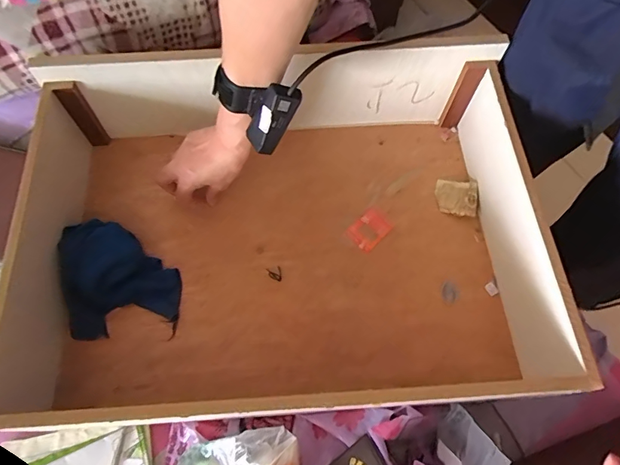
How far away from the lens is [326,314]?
1.782ft

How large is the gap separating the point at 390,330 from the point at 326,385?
0.104 metres

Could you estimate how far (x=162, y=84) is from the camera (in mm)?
553

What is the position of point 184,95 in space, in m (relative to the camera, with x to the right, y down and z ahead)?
(-0.168, -0.183, 0.572)

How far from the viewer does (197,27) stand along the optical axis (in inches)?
24.58

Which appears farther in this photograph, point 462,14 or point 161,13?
point 462,14

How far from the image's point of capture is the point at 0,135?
64.5 centimetres

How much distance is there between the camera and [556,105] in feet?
1.687

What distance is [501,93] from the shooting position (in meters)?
0.538

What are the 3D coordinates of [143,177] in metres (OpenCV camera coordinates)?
(-0.241, -0.080, 0.618)

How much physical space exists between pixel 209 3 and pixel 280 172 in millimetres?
260

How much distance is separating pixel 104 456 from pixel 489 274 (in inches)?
20.56

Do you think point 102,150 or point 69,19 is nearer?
point 69,19

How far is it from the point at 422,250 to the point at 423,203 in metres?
0.071

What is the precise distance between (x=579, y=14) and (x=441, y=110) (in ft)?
0.747

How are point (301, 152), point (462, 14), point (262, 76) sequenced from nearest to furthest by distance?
point (262, 76)
point (301, 152)
point (462, 14)

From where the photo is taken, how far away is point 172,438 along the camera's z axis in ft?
1.644

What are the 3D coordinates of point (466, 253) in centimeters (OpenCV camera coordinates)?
(20.7, 2.8, 58.3)

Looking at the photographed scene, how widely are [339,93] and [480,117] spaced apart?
0.194 meters

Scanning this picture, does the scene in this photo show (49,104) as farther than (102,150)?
No

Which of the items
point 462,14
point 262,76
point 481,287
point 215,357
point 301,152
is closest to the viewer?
point 262,76

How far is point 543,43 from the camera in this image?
0.470 metres

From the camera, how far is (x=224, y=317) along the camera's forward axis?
53.2 centimetres
